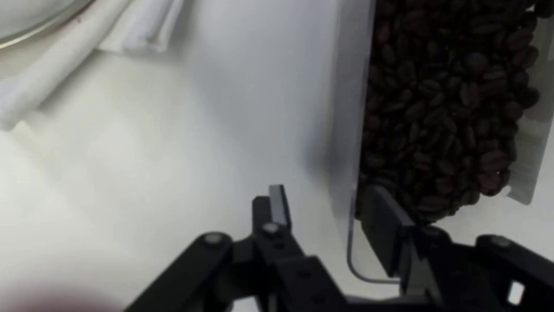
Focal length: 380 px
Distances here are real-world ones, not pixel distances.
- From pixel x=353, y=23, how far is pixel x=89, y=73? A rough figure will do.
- 13 centimeters
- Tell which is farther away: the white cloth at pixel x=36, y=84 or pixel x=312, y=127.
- pixel x=312, y=127
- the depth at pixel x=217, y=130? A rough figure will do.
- 20 centimeters
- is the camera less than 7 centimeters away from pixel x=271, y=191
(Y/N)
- N
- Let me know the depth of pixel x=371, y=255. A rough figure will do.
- 23 centimeters
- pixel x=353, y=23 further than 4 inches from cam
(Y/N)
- Y
